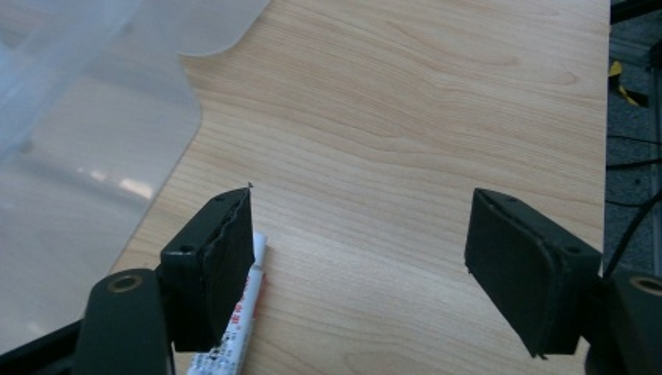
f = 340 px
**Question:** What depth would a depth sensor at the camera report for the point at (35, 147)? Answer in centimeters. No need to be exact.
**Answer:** The camera sees the point at (35, 147) at a depth of 14 centimeters.

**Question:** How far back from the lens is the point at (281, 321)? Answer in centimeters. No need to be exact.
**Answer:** The z-distance from the camera to the point at (281, 321) is 17 centimeters.

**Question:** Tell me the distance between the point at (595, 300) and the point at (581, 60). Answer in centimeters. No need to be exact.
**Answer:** As the crow flies, the point at (595, 300) to the point at (581, 60) is 25 centimeters.

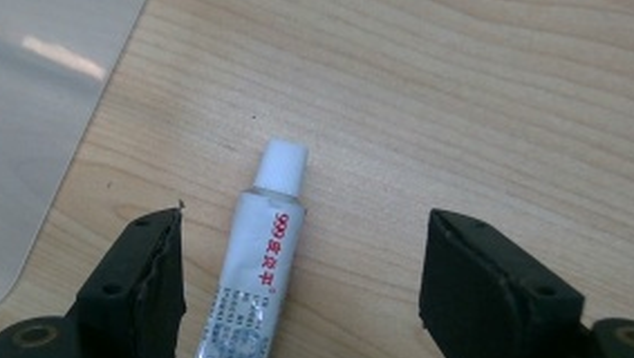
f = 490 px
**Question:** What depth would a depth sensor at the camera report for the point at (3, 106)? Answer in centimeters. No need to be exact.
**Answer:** The camera sees the point at (3, 106) at a depth of 16 centimeters.

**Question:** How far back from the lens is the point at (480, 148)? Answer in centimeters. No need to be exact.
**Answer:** The z-distance from the camera to the point at (480, 148) is 17 centimeters.

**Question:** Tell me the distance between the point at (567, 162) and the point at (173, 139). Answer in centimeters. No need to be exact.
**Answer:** As the crow flies, the point at (567, 162) to the point at (173, 139) is 13 centimeters.

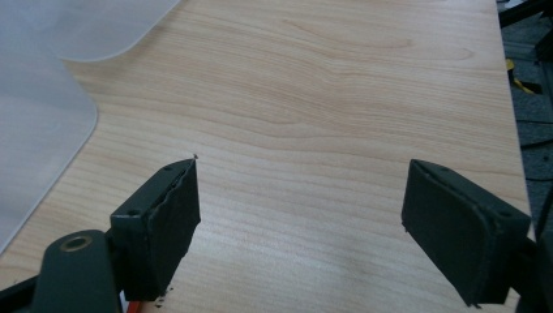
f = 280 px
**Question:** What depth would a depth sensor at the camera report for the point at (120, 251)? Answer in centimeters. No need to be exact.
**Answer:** The camera sees the point at (120, 251) at a depth of 6 centimeters.

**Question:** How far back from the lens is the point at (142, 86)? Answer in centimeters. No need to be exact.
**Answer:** The z-distance from the camera to the point at (142, 86) is 19 centimeters.

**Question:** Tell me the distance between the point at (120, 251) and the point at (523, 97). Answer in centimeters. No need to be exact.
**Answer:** As the crow flies, the point at (120, 251) to the point at (523, 97) is 112 centimeters.

